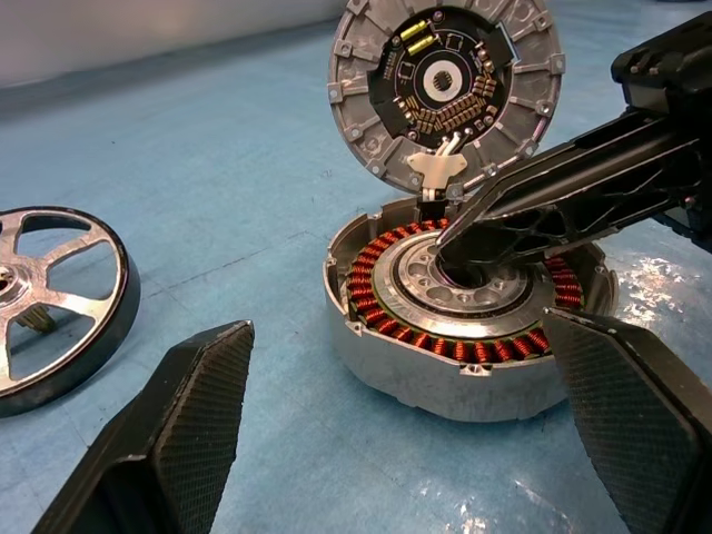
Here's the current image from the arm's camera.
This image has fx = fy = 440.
**Question:** Is the spot at (412,31) located more distant from the camera compared to the spot at (283,481)?
**Answer:** yep

**Question:** If you stretched a string from the spot at (438,59) straight to the spot at (555,91), how long would it be? (Unit: m)
**Answer:** They're about 0.047 m apart.

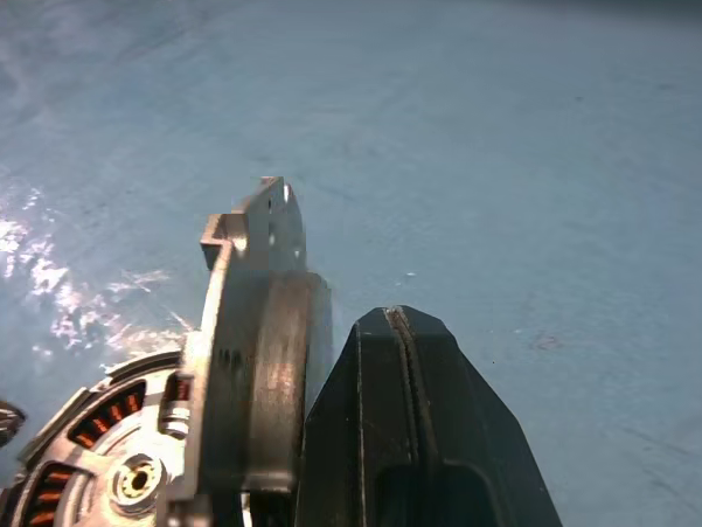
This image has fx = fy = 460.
**Question:** Is the spot at (657,421) located more distant from the camera compared to the spot at (41,305)?
**Answer:** nope

**Question:** If you stretched a string from the spot at (657,421) straight to the spot at (102,167), how long would it be? (Unit: m)
**Answer:** They're about 0.364 m apart.

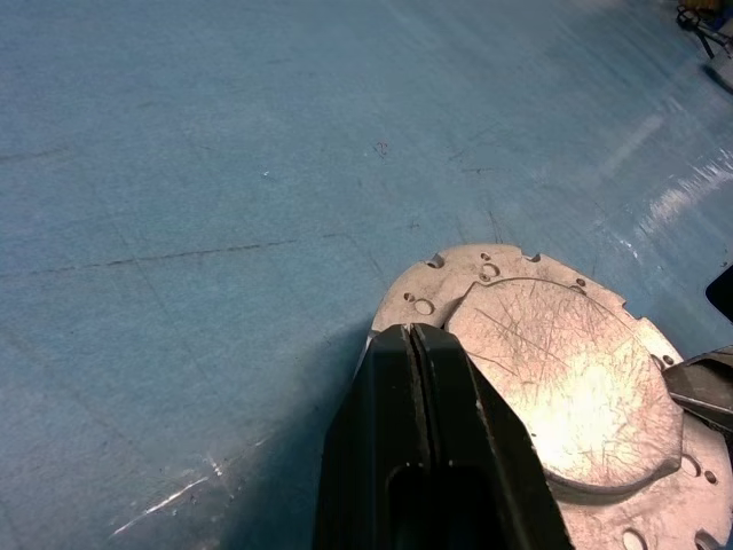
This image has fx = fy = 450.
**Question:** Is the spot at (624,391) located more distant from the camera compared to the spot at (443,234)?
**Answer:** nope

**Question:** If you stretched a string from the spot at (254,314) straight to the spot at (146,259), how long would it be? (Unit: m)
**Answer:** They're about 0.036 m apart.

